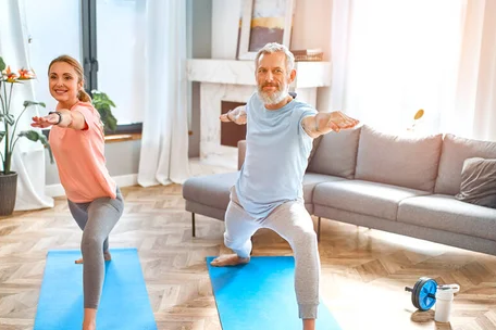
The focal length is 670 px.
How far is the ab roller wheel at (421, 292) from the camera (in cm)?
339.1
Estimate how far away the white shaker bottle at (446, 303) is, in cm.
330.1
